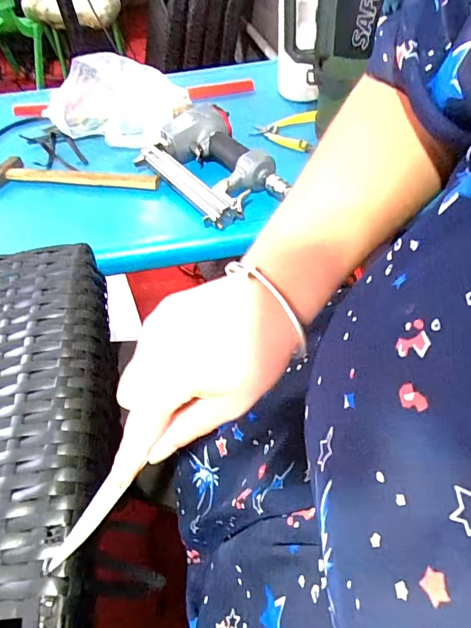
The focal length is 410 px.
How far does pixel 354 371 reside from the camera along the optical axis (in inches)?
6.75

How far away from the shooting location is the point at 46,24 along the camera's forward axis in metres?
2.215

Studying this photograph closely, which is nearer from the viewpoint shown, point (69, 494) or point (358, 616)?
point (358, 616)

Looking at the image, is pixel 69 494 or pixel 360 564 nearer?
pixel 360 564

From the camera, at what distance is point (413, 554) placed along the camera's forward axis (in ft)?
0.413

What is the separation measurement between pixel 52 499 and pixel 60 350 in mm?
114

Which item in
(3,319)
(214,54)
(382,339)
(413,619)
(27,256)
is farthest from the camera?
(214,54)

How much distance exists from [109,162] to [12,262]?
1.238 ft

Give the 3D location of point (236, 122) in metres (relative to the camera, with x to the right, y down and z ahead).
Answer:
(0.002, -0.421, 0.901)

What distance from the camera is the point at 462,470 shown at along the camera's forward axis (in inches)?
5.06

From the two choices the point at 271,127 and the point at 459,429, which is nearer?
the point at 459,429

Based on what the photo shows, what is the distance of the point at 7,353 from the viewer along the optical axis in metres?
0.334

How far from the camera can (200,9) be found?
176.0cm

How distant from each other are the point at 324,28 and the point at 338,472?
2.170 feet

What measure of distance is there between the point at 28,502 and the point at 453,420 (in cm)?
25.5

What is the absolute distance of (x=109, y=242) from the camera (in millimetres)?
704

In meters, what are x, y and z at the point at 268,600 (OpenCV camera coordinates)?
(0.019, 0.169, 0.241)

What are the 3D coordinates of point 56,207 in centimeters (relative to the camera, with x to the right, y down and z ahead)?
(-29.5, -17.6, 67.8)

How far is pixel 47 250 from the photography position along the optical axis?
411 mm

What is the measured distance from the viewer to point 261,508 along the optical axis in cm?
25.9

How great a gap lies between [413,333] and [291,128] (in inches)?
27.88

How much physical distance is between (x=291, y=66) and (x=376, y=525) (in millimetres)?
729

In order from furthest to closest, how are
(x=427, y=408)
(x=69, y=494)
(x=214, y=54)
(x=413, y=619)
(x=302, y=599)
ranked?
1. (x=214, y=54)
2. (x=69, y=494)
3. (x=302, y=599)
4. (x=427, y=408)
5. (x=413, y=619)
